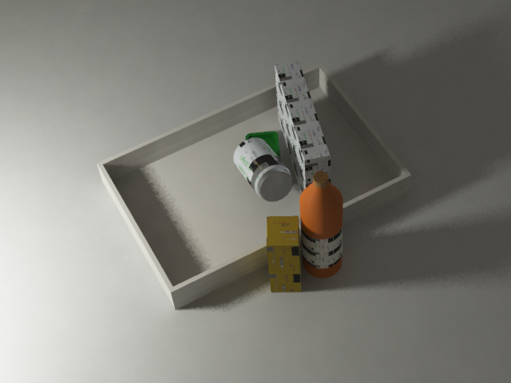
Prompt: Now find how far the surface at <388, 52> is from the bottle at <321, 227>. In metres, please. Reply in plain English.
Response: Close to 0.72 m.

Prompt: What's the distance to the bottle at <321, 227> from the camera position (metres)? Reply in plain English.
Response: The bottle at <321, 227> sits about 2.08 m away.

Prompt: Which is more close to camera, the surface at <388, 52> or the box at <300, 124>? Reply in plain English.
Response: The box at <300, 124>, it seems.

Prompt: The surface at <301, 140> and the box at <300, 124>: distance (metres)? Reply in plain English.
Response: Straight line: 0.04 m.

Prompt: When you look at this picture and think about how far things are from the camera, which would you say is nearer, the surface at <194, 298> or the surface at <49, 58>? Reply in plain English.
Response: The surface at <194, 298> is closer.

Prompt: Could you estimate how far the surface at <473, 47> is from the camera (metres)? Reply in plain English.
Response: Its depth is about 2.61 m.

